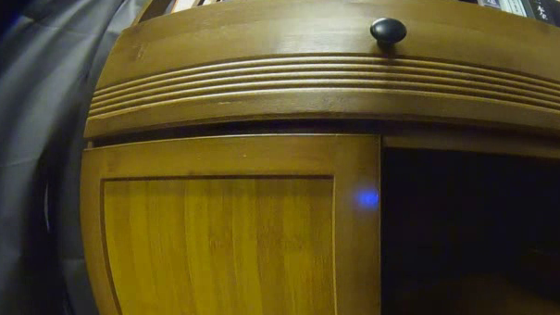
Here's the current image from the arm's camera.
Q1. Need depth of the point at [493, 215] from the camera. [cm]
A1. 38.8

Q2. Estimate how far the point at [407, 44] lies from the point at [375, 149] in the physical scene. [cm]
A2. 9.6

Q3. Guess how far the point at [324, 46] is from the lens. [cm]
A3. 20.7

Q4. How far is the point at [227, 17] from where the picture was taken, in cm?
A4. 23.5

